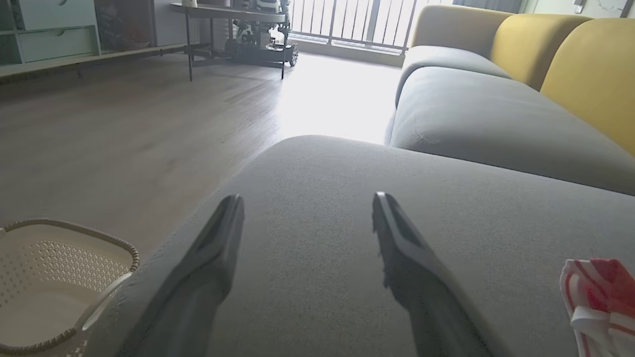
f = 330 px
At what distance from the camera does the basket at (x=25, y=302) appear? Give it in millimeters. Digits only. 612
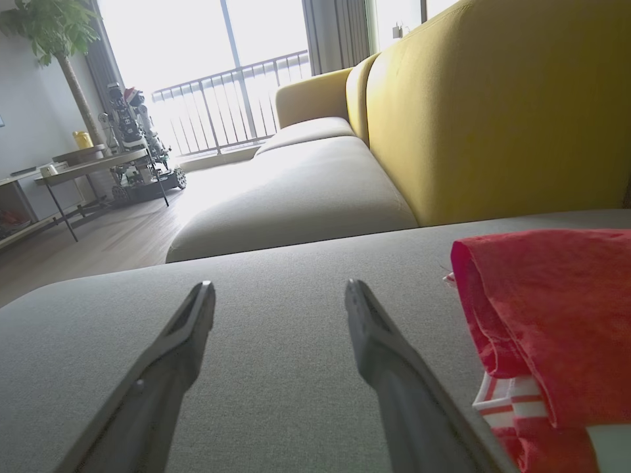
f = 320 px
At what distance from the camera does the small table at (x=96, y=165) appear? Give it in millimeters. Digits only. 2121
